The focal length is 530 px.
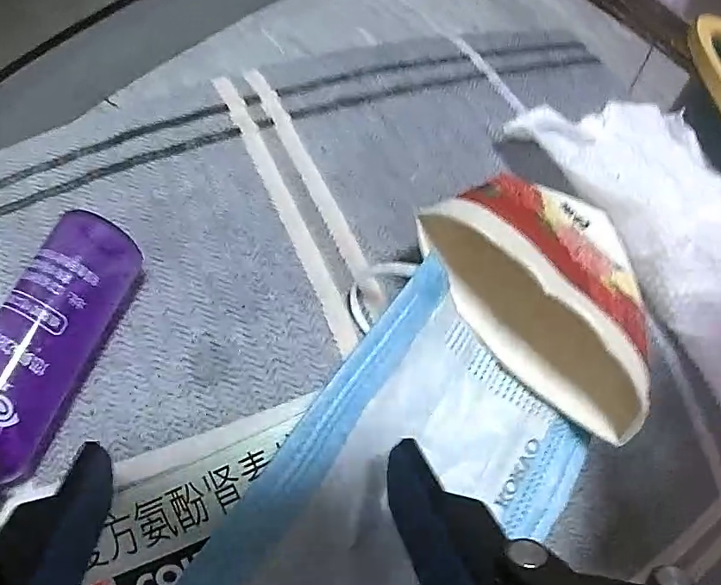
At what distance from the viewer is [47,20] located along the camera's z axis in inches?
14.77

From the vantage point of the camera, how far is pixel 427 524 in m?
0.093

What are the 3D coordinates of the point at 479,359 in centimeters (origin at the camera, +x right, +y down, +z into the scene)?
(3.8, 2.0, 16.3)

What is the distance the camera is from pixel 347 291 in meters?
0.186

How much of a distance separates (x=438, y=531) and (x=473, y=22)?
2.485ft

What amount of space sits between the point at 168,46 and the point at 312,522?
57.5 cm

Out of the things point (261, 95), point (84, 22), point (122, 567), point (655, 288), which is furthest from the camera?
point (84, 22)

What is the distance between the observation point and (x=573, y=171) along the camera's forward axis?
21.3 cm

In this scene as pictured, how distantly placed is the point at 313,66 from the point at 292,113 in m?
0.035

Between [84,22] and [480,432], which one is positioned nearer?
[480,432]

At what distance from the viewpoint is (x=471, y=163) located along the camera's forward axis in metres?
0.224

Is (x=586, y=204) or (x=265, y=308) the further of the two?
(x=586, y=204)

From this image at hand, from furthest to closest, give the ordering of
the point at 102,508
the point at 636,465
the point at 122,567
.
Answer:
the point at 636,465 → the point at 122,567 → the point at 102,508

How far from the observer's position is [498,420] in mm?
159

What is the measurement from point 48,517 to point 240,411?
87 mm

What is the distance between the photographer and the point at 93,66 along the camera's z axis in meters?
0.466

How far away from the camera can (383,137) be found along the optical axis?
8.72 inches

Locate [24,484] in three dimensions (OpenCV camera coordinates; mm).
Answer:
(-103, 61, 134)

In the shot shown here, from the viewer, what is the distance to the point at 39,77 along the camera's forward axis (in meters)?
0.414

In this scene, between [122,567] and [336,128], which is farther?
[336,128]

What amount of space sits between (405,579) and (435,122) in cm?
18.5

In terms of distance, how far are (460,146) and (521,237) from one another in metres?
0.081

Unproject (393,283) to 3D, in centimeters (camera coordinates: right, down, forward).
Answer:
(1.2, -0.3, 19.1)
